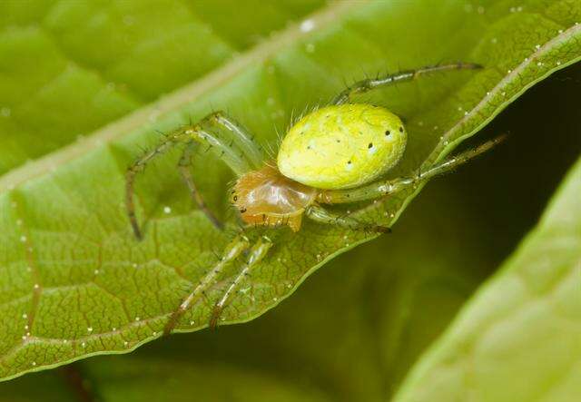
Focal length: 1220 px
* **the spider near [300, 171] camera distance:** 0.05 m.
